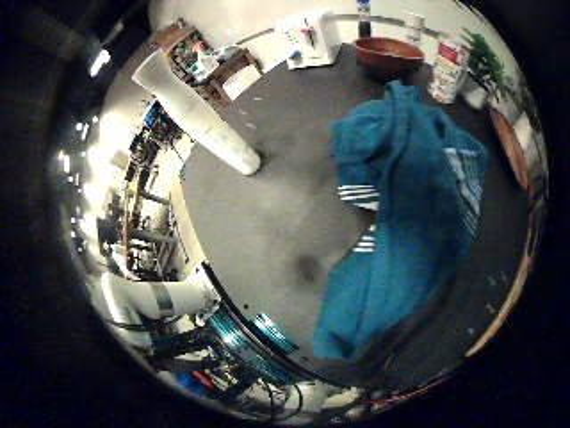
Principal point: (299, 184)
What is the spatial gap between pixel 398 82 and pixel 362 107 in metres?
0.089

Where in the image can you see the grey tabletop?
[259, 223]

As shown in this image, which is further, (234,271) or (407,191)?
(234,271)

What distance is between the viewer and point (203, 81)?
0.756 meters

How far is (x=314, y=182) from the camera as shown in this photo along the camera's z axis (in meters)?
0.215

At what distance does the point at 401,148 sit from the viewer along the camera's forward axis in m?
0.129

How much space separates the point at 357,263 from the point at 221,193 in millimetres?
288

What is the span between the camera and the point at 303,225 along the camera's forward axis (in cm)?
19.4

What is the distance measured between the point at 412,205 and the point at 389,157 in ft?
0.214

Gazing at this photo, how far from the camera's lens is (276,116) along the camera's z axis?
310 mm

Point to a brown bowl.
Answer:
[387, 54]

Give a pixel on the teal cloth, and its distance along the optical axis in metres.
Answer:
(405, 214), 0.133 metres

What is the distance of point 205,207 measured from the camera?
0.878 ft

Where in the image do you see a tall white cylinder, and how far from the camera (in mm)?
[202,113], 144 mm

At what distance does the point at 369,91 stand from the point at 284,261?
38.6 cm

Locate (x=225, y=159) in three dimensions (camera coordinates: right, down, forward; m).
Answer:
(-0.134, -0.036, 0.209)

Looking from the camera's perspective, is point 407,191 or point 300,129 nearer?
point 407,191

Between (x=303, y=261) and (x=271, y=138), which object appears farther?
(x=271, y=138)

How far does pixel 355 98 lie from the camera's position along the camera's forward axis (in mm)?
258

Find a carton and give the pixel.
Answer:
[449,68]

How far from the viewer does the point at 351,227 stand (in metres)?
0.173

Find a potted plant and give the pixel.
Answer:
(485, 61)

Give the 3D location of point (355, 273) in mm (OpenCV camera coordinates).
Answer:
(65, 115, 135)
